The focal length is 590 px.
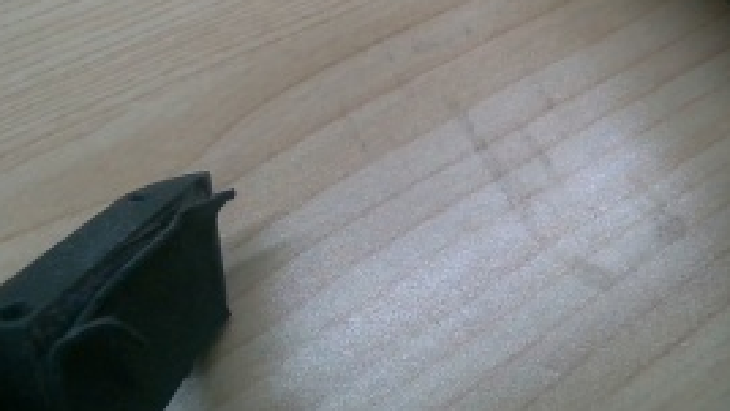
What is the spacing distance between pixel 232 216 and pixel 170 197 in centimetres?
2.8

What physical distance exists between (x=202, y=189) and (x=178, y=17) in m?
0.058

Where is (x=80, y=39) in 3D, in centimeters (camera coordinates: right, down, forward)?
(-5.8, -3.5, 12.9)

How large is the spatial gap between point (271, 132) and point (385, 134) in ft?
0.071

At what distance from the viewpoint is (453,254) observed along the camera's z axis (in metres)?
0.101

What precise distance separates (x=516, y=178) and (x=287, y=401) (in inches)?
2.08

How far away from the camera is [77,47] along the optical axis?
0.128 meters

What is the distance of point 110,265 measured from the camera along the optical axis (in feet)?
0.227

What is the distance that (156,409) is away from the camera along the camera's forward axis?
0.076 m

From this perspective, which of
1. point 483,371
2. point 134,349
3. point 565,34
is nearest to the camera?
point 134,349

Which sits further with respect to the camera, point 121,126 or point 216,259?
point 121,126

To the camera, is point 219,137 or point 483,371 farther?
point 219,137

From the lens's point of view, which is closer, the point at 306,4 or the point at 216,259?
the point at 216,259

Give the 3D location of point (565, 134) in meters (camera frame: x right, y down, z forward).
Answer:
(0.037, -0.013, 0.106)

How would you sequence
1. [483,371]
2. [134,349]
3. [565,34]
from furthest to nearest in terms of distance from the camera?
[565,34], [483,371], [134,349]

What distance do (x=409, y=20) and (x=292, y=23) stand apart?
0.96 inches

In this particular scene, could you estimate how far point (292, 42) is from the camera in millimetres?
122

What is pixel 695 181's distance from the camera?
0.326ft

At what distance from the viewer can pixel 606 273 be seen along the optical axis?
0.096 meters

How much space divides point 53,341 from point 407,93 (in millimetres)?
73

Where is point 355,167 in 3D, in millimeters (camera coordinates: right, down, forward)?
(-1, -7, 109)

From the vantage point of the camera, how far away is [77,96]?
0.123 metres

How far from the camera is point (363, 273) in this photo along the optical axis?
0.102 meters
